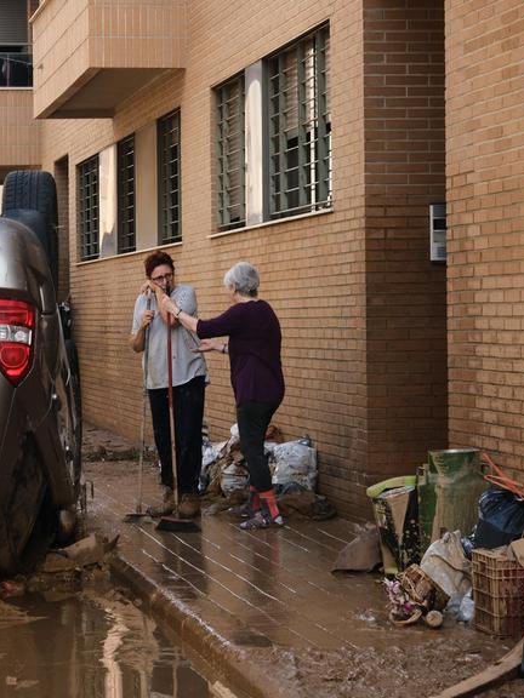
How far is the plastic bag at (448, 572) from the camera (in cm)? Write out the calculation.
Opposite edges: (431, 543), (468, 593)
Real size ≈ 29.3 cm
Size in pixels = √((468 - 431)² + (593 - 543)²) = 62 px
Focal length ≈ 1430 px
Depth = focal length · real size / size in pixels = 1430 · 29.3 / 62 = 675.8 cm
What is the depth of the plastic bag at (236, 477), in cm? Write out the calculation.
Opposite edges: (234, 462), (234, 493)
Real size ≈ 23.4 cm
Size in pixels = 493 - 462 = 31 px
Depth = focal length · real size / size in pixels = 1430 · 23.4 / 31 = 1079.4 cm
